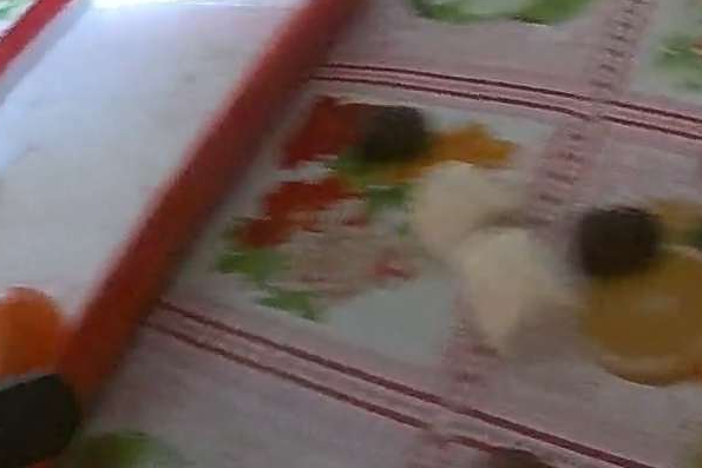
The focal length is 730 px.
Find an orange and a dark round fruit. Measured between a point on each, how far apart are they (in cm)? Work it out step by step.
Orange: pixel (654, 322), depth ≈ 19.2 cm
Dark round fruit: pixel (615, 243), depth ≈ 19.4 cm
Gap in the image plane ≈ 2.4 cm
Depth gap = 19.4 - 19.2 = 0.2 cm
Total distance = √(gap in the image plane² + depth gap²) = √(2.4² + 0.2²) = 2.4 cm
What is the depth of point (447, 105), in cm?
25.6
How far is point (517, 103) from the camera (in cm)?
25.0
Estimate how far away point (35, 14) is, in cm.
34.3
